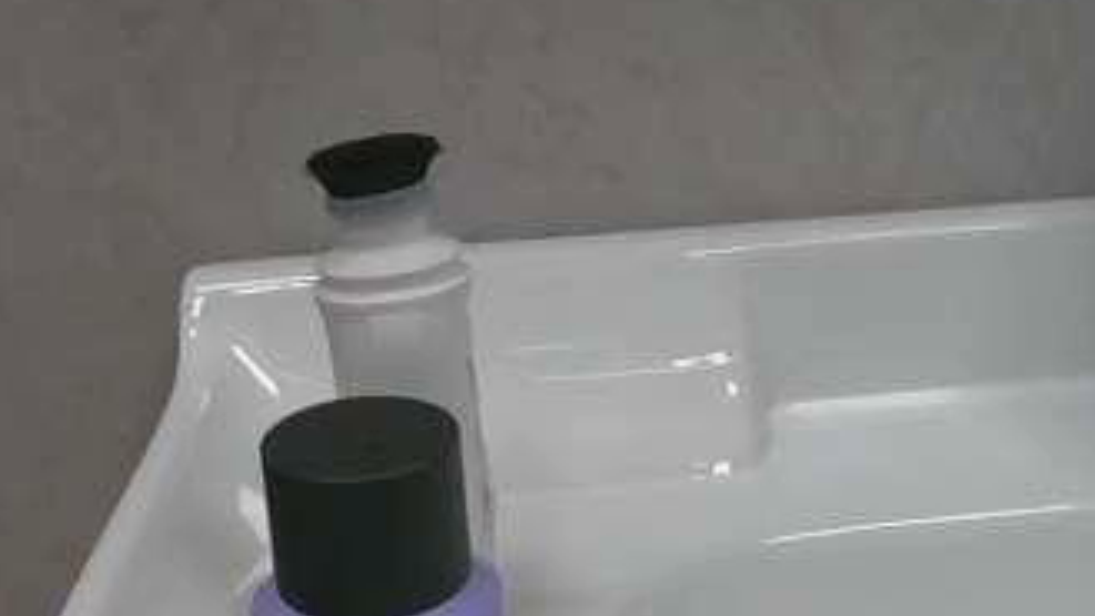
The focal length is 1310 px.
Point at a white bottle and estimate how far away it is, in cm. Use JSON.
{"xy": [394, 278], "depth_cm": 31.7}
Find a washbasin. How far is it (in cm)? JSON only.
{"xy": [800, 451], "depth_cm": 48.8}
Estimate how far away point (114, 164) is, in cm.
50.4
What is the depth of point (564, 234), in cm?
52.2
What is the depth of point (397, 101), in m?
0.499
